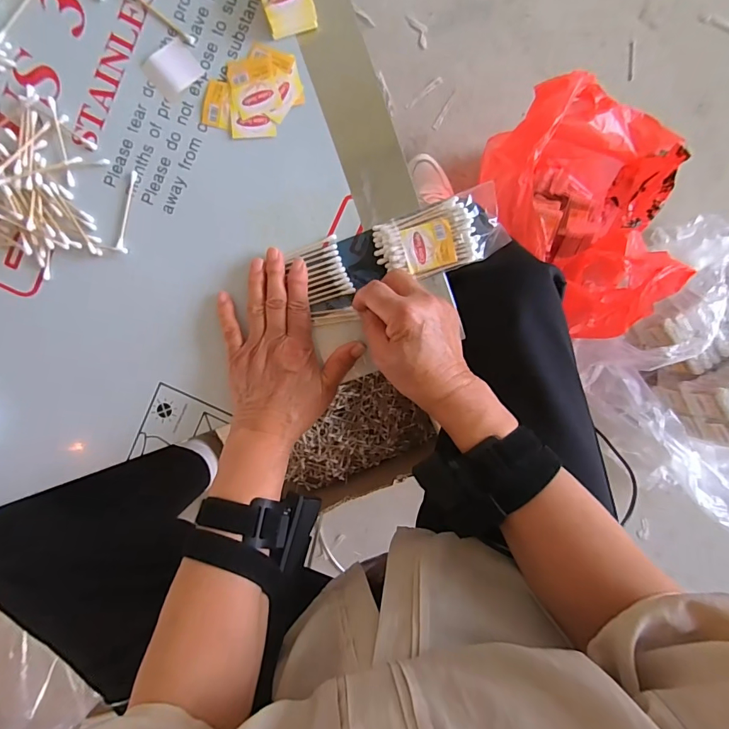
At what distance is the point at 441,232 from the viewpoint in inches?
14.30

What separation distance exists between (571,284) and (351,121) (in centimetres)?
46.0

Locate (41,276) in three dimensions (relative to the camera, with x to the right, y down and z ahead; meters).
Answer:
(-0.298, -0.082, 0.389)

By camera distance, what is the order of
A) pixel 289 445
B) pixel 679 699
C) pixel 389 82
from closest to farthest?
1. pixel 679 699
2. pixel 289 445
3. pixel 389 82

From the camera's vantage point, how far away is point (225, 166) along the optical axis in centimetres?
37.9

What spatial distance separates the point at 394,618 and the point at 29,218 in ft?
1.472

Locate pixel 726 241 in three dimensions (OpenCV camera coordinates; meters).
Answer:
(0.620, -0.211, 0.696)

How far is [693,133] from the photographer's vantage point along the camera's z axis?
2.594ft

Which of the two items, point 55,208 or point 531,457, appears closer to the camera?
point 531,457

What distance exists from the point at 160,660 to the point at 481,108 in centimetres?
94.3

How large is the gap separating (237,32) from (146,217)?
0.597 feet

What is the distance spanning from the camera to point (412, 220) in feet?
1.213

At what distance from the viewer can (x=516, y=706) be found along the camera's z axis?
197 mm

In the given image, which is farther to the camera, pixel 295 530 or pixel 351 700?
pixel 295 530

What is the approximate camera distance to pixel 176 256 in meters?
0.385

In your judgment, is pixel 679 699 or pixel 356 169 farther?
pixel 356 169

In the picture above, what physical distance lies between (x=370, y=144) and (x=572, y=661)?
0.403 metres

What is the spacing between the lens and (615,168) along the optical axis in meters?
0.748

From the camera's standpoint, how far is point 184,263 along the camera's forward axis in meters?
0.385

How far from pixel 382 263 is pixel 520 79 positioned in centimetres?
68.4

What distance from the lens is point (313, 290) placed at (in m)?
0.385

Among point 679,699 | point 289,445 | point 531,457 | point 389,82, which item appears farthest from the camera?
point 389,82

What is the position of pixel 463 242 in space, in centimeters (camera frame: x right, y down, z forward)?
(8.7, -10.8, 36.3)
